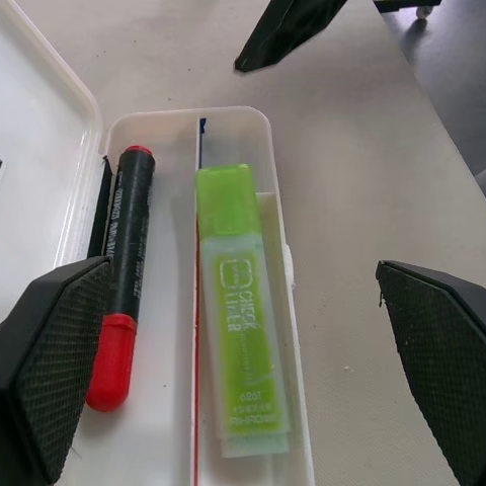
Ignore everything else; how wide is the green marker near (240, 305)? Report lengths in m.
Probably around 0.025 metres.
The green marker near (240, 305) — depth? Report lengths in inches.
Roughly 6.0 inches from the viewpoint.
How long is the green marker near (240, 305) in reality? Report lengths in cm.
11.3 centimetres end to end.
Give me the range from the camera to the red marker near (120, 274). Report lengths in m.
Roughly 0.164 metres.
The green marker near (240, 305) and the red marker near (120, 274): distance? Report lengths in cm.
Roughly 5.1 centimetres.
